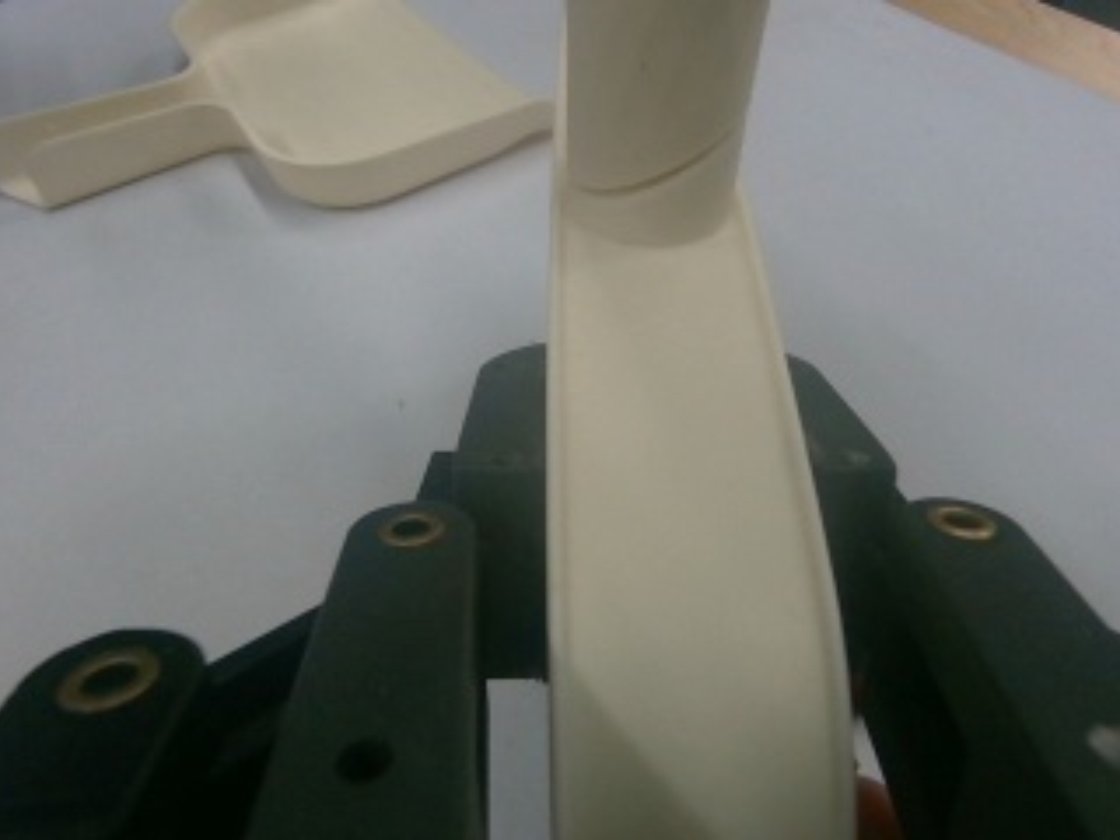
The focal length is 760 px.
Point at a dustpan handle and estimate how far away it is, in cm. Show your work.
Position in the image: (61, 152)
Opposite edges: (96, 99), (118, 183)
Apparent size = √((118 − 96)² + (183 − 99)²) = 87 px
True size ≈ 3.2 cm
Depth = focal length × true size / apparent size = 760 × 3.2 / 87 = 28.0 cm
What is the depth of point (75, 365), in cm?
21.7
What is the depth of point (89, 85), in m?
0.327
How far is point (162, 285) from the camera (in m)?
0.238
